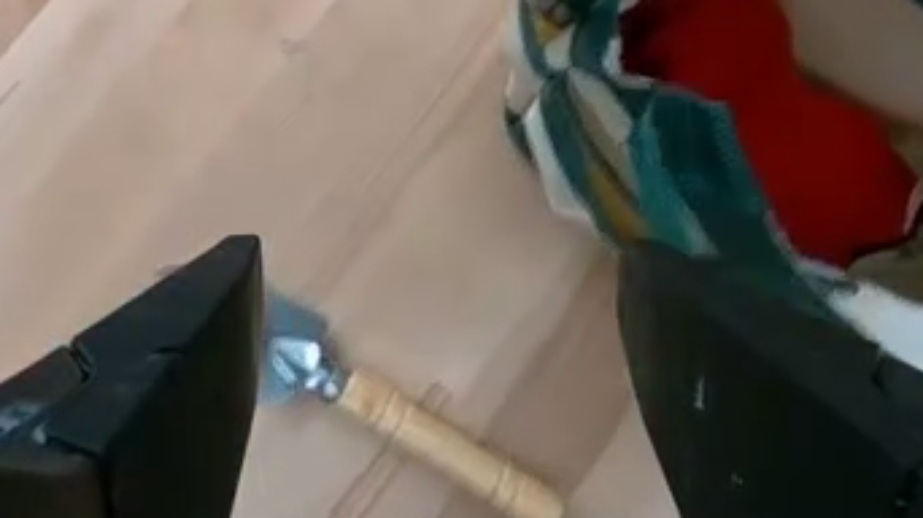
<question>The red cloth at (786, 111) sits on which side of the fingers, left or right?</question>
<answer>right</answer>
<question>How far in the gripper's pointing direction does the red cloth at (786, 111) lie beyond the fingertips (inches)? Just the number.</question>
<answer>7.7</answer>
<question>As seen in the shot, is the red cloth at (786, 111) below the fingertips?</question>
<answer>no</answer>
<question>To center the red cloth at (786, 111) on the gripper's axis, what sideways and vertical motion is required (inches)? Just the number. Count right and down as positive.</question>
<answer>(5.4, 1.5)</answer>
